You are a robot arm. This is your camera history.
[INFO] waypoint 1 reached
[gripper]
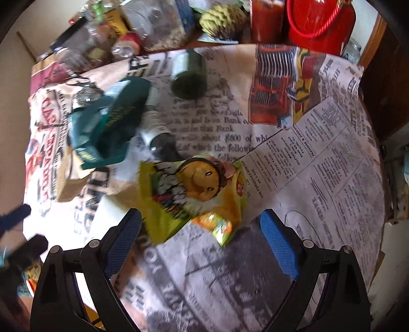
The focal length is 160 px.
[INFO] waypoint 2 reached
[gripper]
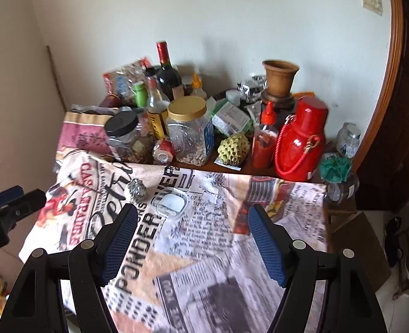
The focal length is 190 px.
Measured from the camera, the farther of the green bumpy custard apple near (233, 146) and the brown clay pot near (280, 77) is the green bumpy custard apple.
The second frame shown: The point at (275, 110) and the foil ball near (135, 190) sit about 14 inches from each other.
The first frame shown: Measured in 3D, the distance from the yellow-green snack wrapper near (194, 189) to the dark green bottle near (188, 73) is 5 inches.
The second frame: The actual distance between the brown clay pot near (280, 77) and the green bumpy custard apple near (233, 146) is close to 8 inches.
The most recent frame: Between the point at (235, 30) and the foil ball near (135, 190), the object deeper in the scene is the point at (235, 30).
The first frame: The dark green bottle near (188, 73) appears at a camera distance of 6 inches.
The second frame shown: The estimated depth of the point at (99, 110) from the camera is 21 inches.
